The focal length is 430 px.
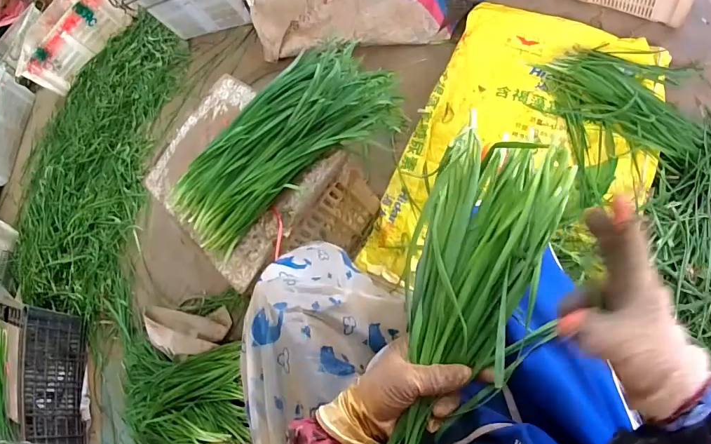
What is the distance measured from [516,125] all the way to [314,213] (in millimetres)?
510

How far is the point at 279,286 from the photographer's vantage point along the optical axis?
50.4cm

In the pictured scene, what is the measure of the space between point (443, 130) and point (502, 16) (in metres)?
0.389

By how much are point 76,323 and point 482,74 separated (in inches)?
56.52

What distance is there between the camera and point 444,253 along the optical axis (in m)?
0.367

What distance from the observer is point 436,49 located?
1.104 meters

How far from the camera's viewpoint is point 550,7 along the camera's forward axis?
1.038 metres

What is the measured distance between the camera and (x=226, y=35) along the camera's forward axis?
1.399 metres

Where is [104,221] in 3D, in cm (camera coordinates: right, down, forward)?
(-84.9, -2.8, 127.1)

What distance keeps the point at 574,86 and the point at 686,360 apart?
85.4cm

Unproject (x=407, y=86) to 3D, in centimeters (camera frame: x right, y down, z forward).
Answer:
(12.9, -37.0, 112.7)

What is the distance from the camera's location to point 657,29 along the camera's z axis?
91.4 centimetres

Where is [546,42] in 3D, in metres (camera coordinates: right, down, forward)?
(0.468, -0.483, 0.970)

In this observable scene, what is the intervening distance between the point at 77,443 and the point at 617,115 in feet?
6.100

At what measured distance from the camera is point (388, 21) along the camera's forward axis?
111.9 centimetres

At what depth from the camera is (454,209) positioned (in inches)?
15.02

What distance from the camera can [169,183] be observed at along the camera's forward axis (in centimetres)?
87.5
